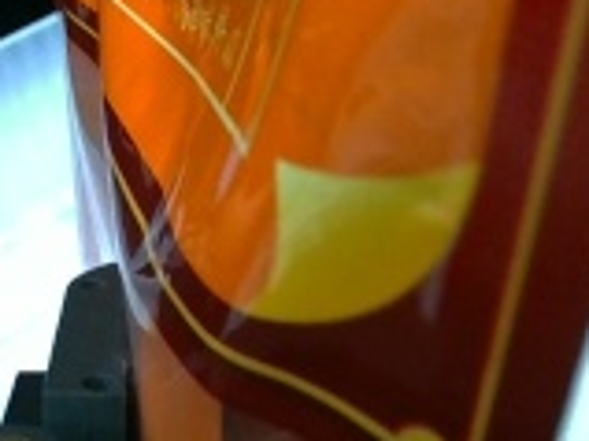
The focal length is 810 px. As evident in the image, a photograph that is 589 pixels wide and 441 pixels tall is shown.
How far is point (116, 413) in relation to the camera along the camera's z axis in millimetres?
83

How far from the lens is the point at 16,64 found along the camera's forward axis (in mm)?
376

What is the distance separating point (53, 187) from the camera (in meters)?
0.412

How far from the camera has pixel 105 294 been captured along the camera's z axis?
109 mm

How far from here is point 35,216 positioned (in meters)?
0.411

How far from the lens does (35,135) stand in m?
0.393

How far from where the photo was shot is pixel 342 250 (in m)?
0.056
